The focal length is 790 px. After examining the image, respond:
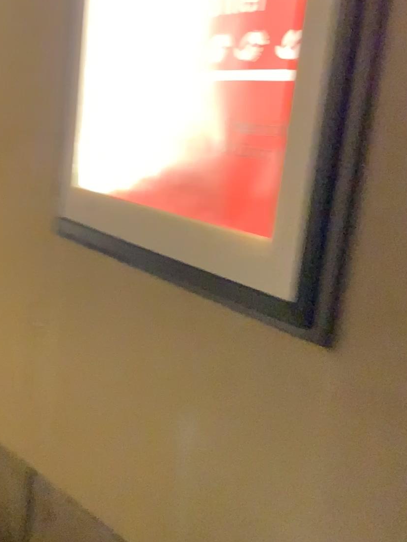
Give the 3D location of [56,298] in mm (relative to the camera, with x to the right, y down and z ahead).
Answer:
(-377, 70, 1994)

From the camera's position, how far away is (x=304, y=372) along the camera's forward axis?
1.22 metres

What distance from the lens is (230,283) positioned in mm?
1321

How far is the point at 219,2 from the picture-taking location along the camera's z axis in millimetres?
1528

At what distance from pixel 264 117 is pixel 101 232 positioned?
477 millimetres

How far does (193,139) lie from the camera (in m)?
1.63

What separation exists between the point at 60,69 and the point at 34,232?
17.8 inches

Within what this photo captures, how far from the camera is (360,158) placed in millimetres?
1124

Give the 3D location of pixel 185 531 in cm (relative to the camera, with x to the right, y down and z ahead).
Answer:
(-3, 50, 150)

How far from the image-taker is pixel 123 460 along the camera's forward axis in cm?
170

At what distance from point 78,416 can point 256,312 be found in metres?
0.77

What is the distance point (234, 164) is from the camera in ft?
4.95

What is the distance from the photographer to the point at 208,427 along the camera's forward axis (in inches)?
56.3

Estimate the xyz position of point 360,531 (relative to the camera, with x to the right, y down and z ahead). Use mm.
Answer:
(222, 370, 1125)

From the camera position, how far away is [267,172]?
1411 millimetres
